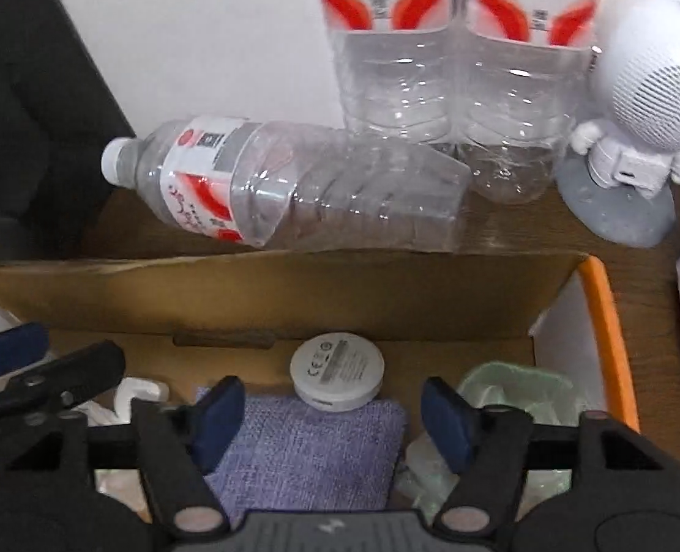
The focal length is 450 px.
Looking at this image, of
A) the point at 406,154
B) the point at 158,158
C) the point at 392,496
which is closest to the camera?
the point at 392,496

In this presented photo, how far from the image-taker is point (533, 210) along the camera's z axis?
250mm

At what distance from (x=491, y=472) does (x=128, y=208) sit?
299 millimetres

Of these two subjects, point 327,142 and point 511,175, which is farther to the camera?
point 511,175

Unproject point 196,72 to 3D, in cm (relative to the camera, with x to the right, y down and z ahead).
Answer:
(-9.4, -13.5, 27.0)

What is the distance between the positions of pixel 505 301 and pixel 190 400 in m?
0.15

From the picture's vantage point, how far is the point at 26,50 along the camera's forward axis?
20.3cm

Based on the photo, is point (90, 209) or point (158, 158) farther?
point (90, 209)

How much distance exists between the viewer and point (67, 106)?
0.25 metres

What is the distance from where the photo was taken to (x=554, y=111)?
20.2 cm

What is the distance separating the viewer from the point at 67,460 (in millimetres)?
64

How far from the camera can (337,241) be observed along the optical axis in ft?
0.66

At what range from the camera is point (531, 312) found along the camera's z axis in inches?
7.28

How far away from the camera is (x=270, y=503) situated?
149 millimetres

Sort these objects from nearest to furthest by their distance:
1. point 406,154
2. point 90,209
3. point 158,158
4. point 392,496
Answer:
point 392,496 → point 406,154 → point 158,158 → point 90,209

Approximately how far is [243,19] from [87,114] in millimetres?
132

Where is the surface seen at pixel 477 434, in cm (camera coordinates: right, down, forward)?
(2.8, 3.2, 8.7)

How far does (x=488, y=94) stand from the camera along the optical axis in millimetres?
199

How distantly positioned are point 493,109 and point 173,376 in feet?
0.69

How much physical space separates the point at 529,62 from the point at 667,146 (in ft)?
0.29

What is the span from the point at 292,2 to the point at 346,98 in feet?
0.21

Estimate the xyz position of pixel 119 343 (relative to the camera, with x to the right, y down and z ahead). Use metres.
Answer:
(-0.123, 0.038, 0.232)

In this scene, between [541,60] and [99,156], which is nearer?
[541,60]
